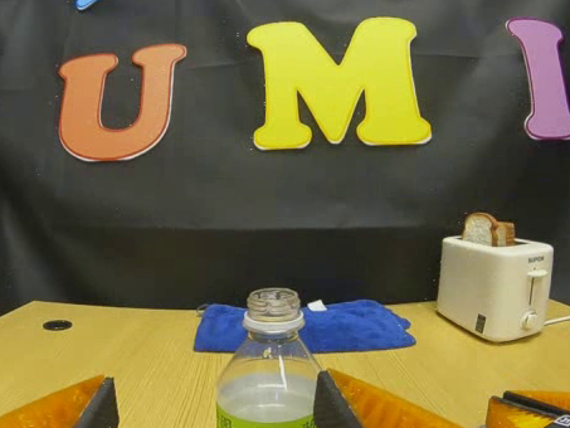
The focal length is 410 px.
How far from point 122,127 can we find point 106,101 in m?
0.08

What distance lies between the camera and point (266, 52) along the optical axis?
0.71 meters

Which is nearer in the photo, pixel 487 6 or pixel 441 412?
pixel 441 412

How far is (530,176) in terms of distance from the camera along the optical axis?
740 millimetres

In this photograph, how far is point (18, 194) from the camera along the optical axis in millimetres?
712

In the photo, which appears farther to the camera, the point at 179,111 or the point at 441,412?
the point at 179,111

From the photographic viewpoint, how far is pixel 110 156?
28.52 inches

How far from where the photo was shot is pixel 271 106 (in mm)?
715

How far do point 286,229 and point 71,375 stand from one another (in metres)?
0.45

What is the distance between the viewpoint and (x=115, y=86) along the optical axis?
0.74m

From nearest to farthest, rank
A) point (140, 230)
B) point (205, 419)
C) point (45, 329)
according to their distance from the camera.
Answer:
point (205, 419) → point (45, 329) → point (140, 230)

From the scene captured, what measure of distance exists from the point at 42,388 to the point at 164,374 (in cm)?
14.9

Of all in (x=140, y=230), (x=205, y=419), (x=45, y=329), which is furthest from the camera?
(x=140, y=230)

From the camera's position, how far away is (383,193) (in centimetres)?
71.7

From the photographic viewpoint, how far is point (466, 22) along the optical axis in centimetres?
72.2

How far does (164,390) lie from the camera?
1.285ft

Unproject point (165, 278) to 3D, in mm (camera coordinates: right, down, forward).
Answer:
(-225, 141, 732)

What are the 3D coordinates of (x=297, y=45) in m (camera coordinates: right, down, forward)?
(0.035, -0.364, 0.712)

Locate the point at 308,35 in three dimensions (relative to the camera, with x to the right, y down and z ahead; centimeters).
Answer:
(5.9, -39.0, 71.3)

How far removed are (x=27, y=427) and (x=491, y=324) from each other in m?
0.59

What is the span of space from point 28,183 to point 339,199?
0.63m

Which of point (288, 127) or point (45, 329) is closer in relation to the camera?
point (45, 329)

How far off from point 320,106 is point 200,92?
0.23m
